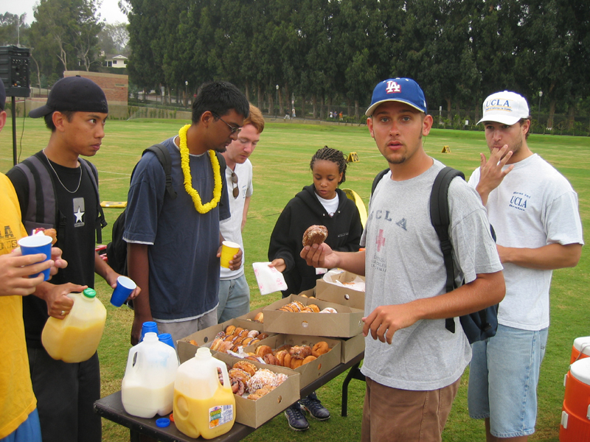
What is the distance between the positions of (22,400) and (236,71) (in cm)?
7569

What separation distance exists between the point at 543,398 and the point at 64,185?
436 centimetres

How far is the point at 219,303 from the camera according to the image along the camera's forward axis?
4.23 m

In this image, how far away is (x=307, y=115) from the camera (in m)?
72.9

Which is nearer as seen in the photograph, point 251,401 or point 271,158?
point 251,401

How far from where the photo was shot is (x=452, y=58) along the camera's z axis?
2362 inches

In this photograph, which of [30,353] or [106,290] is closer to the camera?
[30,353]

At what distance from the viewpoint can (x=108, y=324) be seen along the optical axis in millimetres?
5859

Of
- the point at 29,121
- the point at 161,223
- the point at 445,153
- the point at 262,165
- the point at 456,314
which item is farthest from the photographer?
the point at 29,121

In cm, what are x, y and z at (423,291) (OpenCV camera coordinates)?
(60, 33, 232)

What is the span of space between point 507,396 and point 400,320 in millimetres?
1508

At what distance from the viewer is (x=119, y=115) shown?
62.8 m

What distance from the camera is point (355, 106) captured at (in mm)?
66438

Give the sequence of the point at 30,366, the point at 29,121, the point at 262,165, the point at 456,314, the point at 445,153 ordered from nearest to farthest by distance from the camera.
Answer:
1. the point at 456,314
2. the point at 30,366
3. the point at 262,165
4. the point at 445,153
5. the point at 29,121

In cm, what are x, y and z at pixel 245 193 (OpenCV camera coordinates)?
(-48, -27, 490)

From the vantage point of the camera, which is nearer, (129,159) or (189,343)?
(189,343)

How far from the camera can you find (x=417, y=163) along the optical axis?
7.91ft

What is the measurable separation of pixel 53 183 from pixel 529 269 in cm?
288

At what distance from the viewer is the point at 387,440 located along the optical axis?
2.42m

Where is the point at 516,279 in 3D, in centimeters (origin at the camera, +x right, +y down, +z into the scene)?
(138, 37, 311)

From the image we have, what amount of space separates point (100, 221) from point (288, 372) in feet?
5.13

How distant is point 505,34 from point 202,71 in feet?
143

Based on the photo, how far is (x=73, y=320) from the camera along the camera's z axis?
249 centimetres
